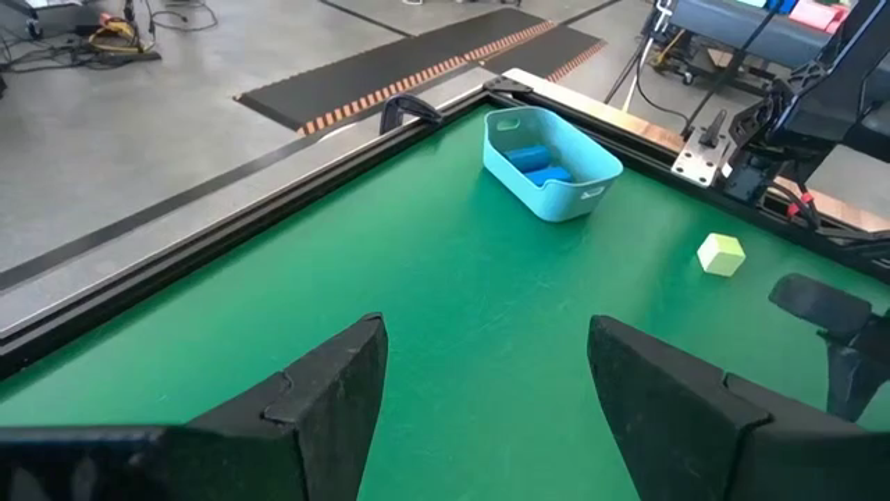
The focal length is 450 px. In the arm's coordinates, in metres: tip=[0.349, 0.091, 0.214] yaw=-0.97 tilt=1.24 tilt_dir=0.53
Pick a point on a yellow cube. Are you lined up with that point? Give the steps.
Yellow cube: pixel (721, 255)
Going straight down, the gripper lands: below the picture
Gap right in the picture ≈ 0.303 m
Gap up in the picture ≈ 0.282 m
Picture right, in the arm's axes = (cos(yaw), sin(yaw)) = (cos(-0.97), sin(-0.97)) = (0.565, -0.825)
Picture up, in the arm's axes = (-sin(yaw), cos(yaw)) = (0.825, 0.565)
Move = gap right · picture right + gap up · picture up = 0.303 · (0.565, -0.825) + 0.282 · (0.825, 0.565) = (0.404, -0.091) m
New position = tip + move = (0.349, 0.091) + (0.404, -0.091) = (0.753, 0.000) m
Length of the move = √(0.404² + (-0.091)²) = 0.414 m
Lined up (within 0.02 m)? 0.414 ≥ 0.02, so no
